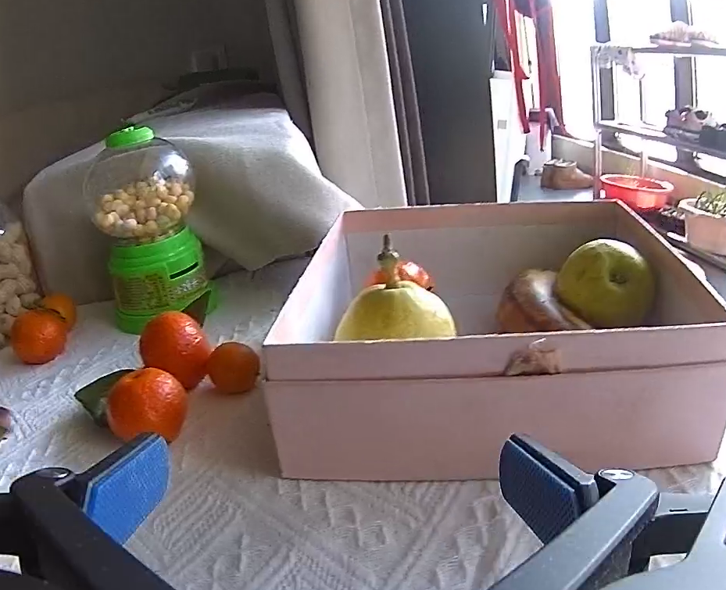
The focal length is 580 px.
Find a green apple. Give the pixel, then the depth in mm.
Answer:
(606, 280), 286 mm

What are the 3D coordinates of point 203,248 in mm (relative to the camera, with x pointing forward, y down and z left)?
(452, -38, 126)

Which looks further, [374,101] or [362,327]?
[374,101]

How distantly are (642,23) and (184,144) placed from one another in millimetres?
2722

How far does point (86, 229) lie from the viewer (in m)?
0.441

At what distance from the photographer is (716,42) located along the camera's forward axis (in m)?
1.557

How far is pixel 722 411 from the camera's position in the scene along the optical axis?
0.205m

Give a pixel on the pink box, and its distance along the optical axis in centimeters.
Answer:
(496, 417), 21.9 centimeters

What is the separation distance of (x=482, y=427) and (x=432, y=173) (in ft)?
2.847

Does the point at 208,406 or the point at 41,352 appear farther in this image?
the point at 41,352

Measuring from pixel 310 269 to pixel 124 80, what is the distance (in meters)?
1.061

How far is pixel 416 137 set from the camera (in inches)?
26.65

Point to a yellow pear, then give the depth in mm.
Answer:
[395,312], 258 mm

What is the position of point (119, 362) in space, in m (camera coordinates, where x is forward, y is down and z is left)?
(0.365, 0.045, 0.162)

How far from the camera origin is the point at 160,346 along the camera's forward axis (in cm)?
31.0

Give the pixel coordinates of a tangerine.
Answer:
(406, 273)

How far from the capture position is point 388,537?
208 millimetres

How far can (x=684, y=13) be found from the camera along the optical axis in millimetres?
2031

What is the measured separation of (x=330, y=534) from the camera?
0.212 metres

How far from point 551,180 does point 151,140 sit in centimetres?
284.4

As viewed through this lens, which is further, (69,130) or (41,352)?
(69,130)
